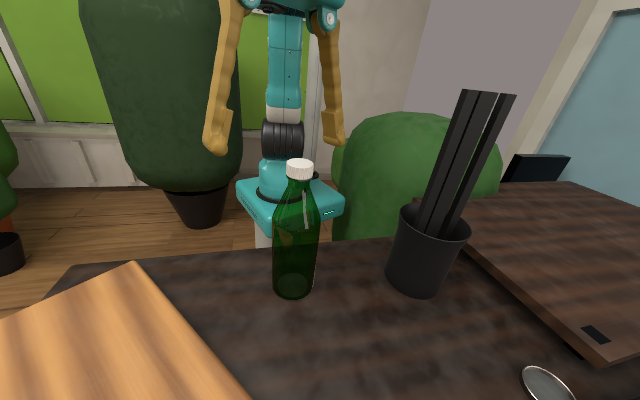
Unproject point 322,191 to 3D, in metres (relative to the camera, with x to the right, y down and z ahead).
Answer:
(0.009, -0.029, 0.805)

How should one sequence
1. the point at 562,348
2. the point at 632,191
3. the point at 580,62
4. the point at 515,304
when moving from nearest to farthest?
the point at 562,348, the point at 515,304, the point at 632,191, the point at 580,62

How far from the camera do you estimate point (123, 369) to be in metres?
0.258

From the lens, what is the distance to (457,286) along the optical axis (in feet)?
1.419

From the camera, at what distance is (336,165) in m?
1.630

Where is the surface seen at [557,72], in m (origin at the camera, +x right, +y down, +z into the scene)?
(1.302, -0.699, 1.284)

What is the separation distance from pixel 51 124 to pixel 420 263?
9.657 ft

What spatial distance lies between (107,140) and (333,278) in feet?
8.003

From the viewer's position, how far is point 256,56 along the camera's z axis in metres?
2.079

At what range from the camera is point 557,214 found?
64.4 centimetres

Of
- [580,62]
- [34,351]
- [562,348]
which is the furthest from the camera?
[580,62]

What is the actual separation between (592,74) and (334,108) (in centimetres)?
162.9

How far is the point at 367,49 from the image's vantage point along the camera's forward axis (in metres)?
2.356

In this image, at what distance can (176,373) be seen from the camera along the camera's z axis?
26.0 centimetres

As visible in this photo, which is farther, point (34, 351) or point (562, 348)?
point (562, 348)

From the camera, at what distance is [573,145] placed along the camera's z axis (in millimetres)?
1201

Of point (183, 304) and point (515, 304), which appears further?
point (515, 304)

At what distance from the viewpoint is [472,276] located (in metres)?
0.459

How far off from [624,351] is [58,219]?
2.823m

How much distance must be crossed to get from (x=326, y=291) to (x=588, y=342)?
361 mm

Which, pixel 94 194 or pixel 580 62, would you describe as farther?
pixel 94 194

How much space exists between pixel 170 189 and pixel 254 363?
5.069 feet

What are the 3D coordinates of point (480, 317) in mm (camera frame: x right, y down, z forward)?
(260, 190, 380)
